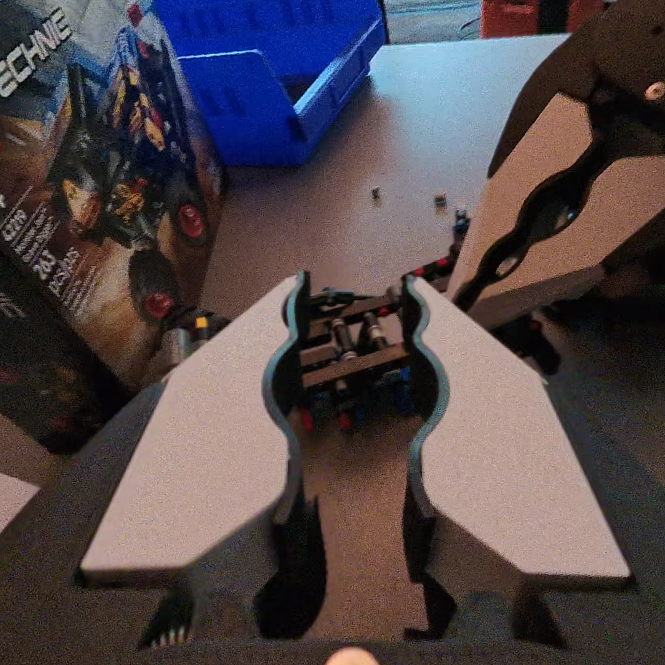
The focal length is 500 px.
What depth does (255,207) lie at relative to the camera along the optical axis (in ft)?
1.381

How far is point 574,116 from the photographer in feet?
0.609

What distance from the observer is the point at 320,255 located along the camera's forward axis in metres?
0.360

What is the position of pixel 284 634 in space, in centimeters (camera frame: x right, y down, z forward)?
(-1.8, 12.2, 20.4)

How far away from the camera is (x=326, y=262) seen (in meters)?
0.352

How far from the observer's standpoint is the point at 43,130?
0.225 metres

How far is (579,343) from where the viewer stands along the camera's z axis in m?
0.259

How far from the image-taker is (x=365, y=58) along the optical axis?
1.593 feet

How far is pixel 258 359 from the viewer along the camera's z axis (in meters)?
0.101

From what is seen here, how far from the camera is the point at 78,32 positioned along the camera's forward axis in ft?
0.860
